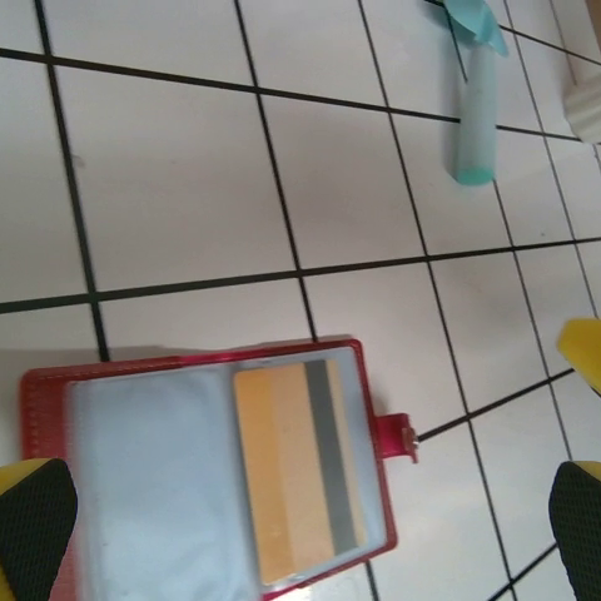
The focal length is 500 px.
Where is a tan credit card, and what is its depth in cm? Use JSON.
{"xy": [292, 416], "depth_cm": 21.9}
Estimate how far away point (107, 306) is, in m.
0.193
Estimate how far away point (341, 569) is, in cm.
22.3
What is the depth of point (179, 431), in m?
0.188
